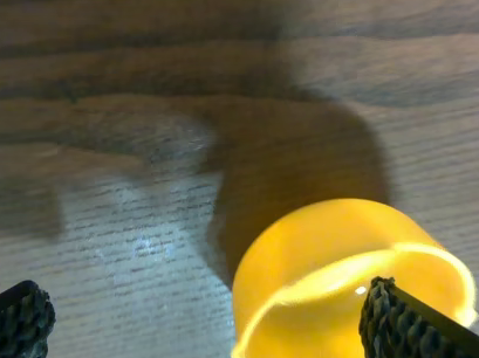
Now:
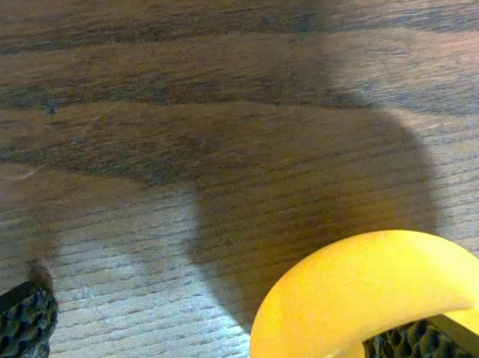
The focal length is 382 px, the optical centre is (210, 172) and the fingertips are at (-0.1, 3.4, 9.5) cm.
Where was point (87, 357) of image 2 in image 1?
[96, 310]
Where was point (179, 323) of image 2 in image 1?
[174, 281]
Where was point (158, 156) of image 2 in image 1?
[158, 137]
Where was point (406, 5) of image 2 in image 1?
[355, 18]
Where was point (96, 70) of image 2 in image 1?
[109, 69]
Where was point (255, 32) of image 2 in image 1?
[235, 40]
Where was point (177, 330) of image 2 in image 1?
[173, 287]
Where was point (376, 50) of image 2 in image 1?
[332, 54]
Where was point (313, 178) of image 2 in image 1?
[284, 157]
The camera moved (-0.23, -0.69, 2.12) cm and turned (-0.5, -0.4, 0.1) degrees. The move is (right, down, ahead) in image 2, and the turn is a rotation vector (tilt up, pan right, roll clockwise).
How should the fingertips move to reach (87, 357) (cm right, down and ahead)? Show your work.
Same point in image 1: (96, 310)
Lens distortion: small
Corrected for the turn = (96, 310) rotated by (0.5, 0.4, -0.1) degrees = (99, 306)
Disparity in y = 306 - 357 = -51 px
Pixels from centre = 306 - 172 = 134 px
Depth = (focal length · move down - pixels from centre · move ahead) / disparity = (382 · (-0.69) - 134 · 2.12) / (-51) = (-263.58 - 284.08) / (-51) = -547.66 / (-51) = 10.7 cm
Right of the camera = (x - centre x) · depth / focal length = (87 - 210) · 10.7 / 382 = -3.4 cm
Down from the camera = (y - centre y) · depth / focal length = (357 - 172) · 10.7 / 382 = 5.2 cm
Offset = (right, down, depth) - fingertips = (-3.4, 5.2, 10.7) - (-0.1, 3.4, 9.5) = (-3.3, 1.8, 1.2) cm
Is that point where the fingertips would close? no
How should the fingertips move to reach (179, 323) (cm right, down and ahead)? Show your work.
Same point in image 1: (174, 281)
Lens distortion: small
Corrected for the turn = (174, 281) rotated by (0.5, 0.4, -0.1) degrees = (177, 277)
Disparity in y = 277 - 323 = -46 px
Pixels from centre = 277 - 172 = 105 px
Depth = (focal length · move down - pixels from centre · move ahead) / disparity = (382 · (-0.69) - 105 · 2.12) / (-46) = (-263.58 - 222.6) / (-46) = -486.18 / (-46) = 10.6 cm
Right of the camera = (x - centre x) · depth / focal length = (179 - 210) · 10.6 / 382 = -0.9 cm
Down from the camera = (y - centre y) · depth / focal length = (323 - 172) · 10.6 / 382 = 4.2 cm
Offset = (right, down, depth) - fingertips = (-0.9, 4.2, 10.6) - (-0.1, 3.4, 9.5) = (-0.8, 0.8, 1.1) cm
Is that point where the fingertips would close? maybe
